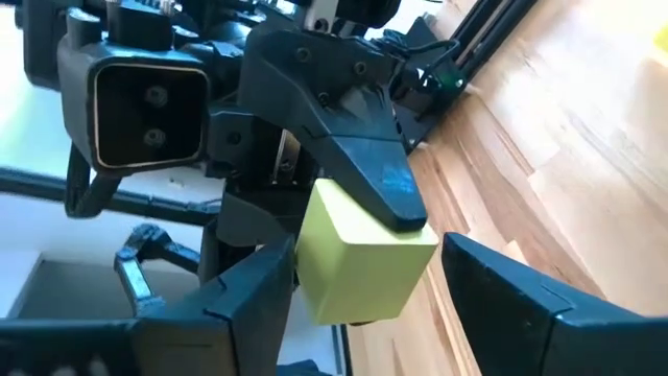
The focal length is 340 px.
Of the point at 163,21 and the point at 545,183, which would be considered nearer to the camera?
the point at 163,21

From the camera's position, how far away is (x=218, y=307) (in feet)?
0.202

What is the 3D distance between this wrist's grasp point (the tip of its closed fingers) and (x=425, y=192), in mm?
407

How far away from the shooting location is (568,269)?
0.981 ft

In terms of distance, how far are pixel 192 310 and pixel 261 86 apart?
8.9 centimetres

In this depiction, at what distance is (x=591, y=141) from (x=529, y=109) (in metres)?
0.081

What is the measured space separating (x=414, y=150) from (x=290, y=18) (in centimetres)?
43.4

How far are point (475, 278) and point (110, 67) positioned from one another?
130 millimetres

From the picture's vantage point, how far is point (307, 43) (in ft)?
0.412

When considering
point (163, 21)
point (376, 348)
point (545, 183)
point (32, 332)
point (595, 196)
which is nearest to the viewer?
point (32, 332)

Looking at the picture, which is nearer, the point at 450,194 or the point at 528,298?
the point at 528,298

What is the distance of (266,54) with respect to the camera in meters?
0.122

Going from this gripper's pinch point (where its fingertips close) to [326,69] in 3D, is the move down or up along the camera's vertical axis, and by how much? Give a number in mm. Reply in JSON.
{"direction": "up", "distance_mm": 65}

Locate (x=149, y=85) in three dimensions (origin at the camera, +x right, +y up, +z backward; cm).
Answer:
(-7.0, 3.8, -12.3)

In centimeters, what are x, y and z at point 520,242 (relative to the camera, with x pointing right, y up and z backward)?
(18.4, -5.5, -34.6)

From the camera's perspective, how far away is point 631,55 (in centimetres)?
29.2

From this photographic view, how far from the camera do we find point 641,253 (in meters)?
0.256

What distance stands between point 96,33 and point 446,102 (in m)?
0.434

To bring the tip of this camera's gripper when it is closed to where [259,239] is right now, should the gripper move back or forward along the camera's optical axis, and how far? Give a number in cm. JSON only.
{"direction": "forward", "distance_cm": 4.5}

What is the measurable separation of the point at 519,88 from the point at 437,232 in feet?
0.662

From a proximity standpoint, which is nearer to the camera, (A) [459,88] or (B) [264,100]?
(B) [264,100]

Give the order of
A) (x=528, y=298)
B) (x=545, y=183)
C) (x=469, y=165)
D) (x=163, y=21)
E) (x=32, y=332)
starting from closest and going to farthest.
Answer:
(x=32, y=332) < (x=528, y=298) < (x=163, y=21) < (x=545, y=183) < (x=469, y=165)

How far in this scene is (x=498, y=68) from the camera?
0.424 m

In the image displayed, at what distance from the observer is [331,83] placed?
132mm

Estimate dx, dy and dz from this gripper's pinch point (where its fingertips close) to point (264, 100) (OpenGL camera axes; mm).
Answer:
(-39, 52, -19)

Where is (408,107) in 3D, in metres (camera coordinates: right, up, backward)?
(0.098, 0.120, -0.493)

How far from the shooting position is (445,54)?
1.542ft
